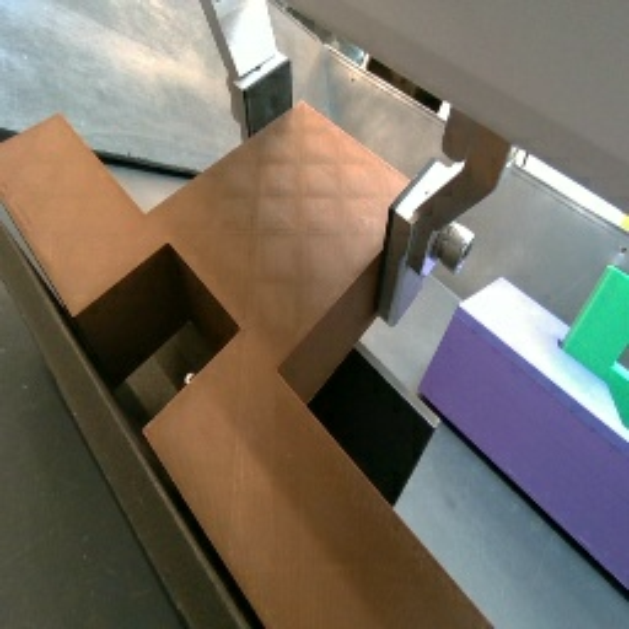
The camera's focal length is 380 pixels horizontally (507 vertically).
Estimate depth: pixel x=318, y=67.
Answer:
592 millimetres, roughly.
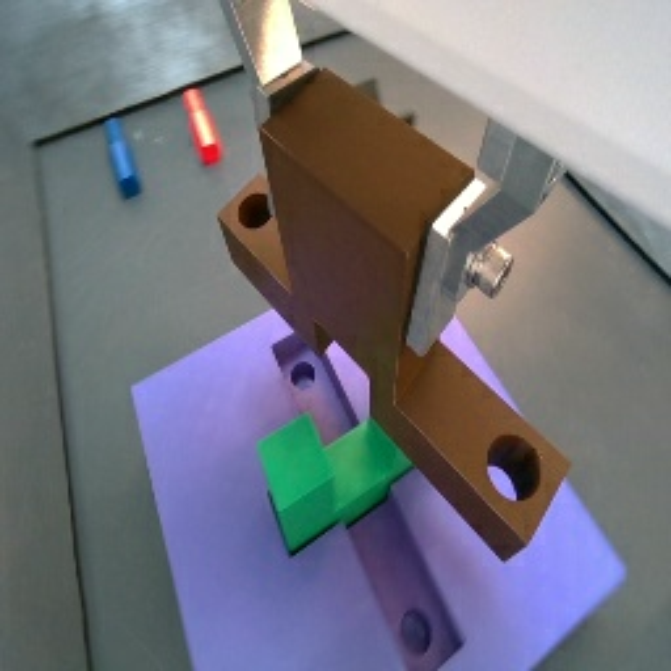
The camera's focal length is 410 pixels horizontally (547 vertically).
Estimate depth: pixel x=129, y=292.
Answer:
398 millimetres, roughly.
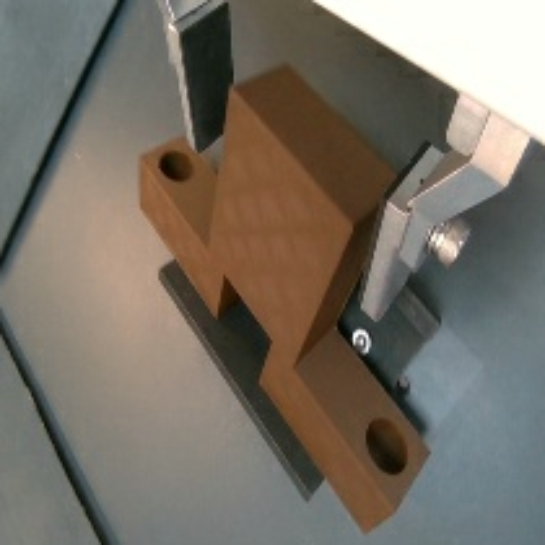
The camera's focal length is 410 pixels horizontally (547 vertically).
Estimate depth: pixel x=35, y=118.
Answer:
299 millimetres, roughly.
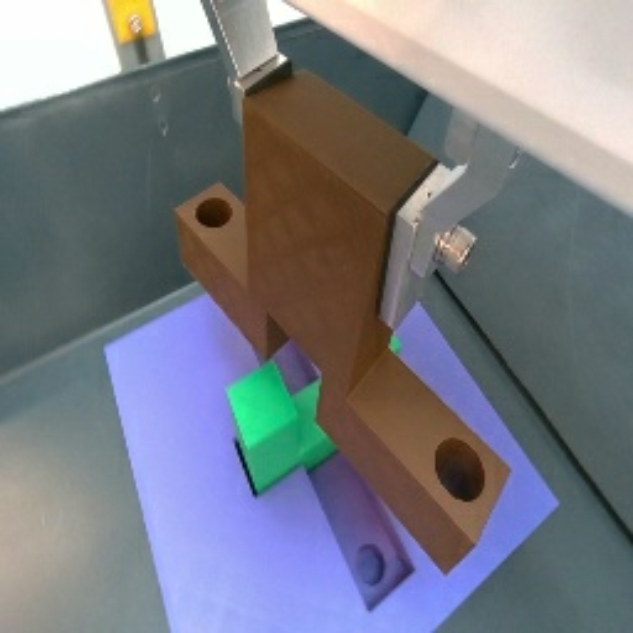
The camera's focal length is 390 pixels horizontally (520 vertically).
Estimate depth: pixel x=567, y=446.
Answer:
311 millimetres, roughly.
